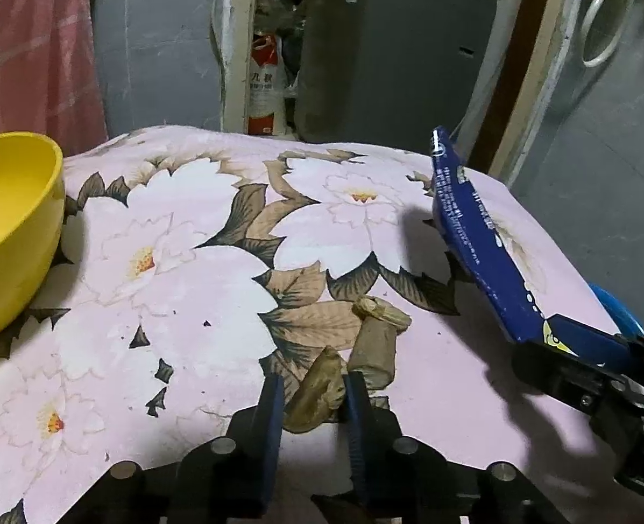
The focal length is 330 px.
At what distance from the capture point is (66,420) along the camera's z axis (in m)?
0.089

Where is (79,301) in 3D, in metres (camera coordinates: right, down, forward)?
(-0.118, 0.016, 0.129)

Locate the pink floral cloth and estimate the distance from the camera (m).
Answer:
(179,281), 0.144 m

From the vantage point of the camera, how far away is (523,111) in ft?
2.235

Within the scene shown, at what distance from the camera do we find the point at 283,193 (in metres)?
0.176

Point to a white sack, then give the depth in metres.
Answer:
(266, 87), 1.290 metres

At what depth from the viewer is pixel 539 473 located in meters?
0.097

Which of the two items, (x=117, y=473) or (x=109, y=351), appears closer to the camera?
(x=117, y=473)

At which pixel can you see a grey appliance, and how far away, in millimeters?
(389, 44), 819 millimeters

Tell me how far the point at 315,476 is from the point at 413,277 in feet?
0.347

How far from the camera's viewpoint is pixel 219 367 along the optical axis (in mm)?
124

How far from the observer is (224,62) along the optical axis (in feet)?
1.524

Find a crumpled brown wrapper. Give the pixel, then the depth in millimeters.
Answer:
(317, 394), 114 millimeters

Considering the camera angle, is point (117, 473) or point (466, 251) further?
point (466, 251)

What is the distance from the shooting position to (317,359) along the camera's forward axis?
127mm

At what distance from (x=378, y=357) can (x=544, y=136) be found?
92.3cm

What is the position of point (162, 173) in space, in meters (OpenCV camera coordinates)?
(-0.095, -0.055, 0.177)

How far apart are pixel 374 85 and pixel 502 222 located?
34.67 inches

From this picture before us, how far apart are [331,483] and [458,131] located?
123.7 centimetres

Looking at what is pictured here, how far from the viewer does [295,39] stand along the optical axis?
4.017 feet

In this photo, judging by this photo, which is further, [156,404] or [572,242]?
[572,242]

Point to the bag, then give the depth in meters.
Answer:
(481, 238), 0.129 meters
